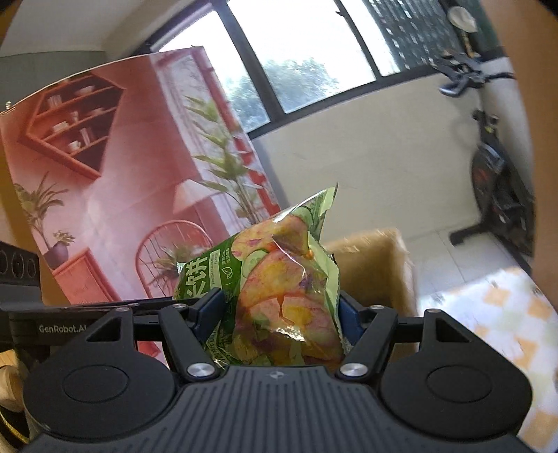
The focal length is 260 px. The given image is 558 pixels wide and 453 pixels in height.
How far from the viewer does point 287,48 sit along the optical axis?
4.559 feet

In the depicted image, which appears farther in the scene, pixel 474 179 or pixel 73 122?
pixel 474 179

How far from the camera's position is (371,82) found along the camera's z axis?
1333 millimetres

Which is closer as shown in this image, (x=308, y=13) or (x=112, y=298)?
(x=112, y=298)

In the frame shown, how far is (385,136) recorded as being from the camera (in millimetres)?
1346

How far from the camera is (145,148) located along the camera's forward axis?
3.367 ft

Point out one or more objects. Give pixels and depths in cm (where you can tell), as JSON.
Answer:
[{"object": "red printed backdrop", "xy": [105, 192], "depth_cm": 90.6}, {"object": "chequered tablecloth", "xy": [495, 314]}]

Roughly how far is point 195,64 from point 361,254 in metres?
1.384

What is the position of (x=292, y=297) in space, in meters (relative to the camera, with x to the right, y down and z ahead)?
(0.007, 0.030, 0.113)

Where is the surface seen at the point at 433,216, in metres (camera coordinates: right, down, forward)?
(1.000, -0.090, 1.444)

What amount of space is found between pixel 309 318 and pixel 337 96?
5.271ft

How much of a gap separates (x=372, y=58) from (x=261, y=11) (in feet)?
2.672

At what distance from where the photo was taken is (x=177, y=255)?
111.3 centimetres

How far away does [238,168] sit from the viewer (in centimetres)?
135.3

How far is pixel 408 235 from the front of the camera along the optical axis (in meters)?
1.553

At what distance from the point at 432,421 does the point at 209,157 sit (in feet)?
4.346

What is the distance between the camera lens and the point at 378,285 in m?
0.372

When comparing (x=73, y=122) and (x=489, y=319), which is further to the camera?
(x=73, y=122)
